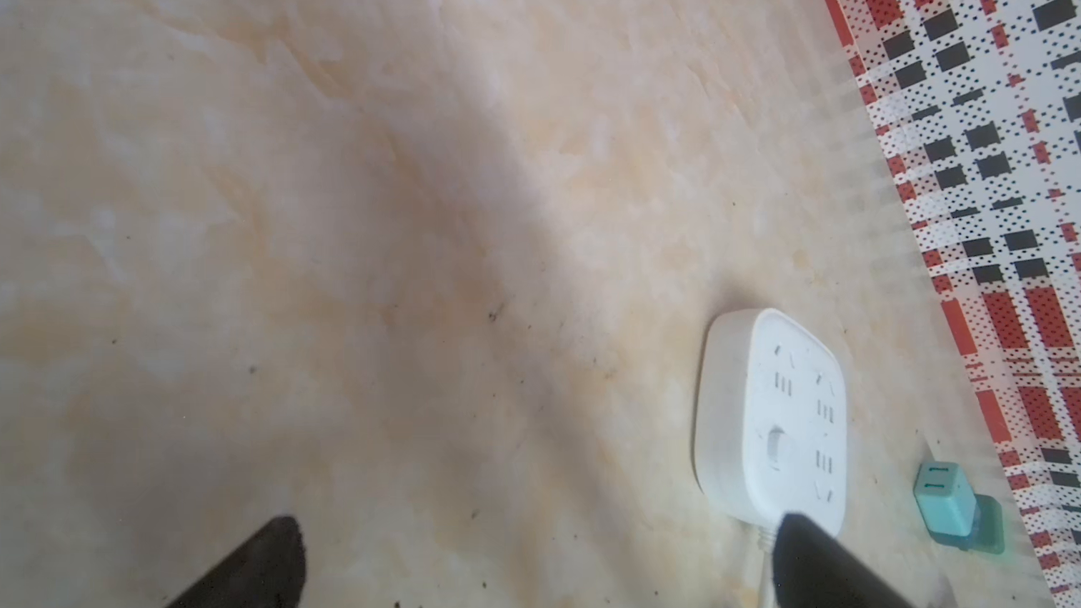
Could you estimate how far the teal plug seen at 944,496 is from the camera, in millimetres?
367 mm.
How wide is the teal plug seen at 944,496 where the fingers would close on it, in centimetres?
4.6 cm.
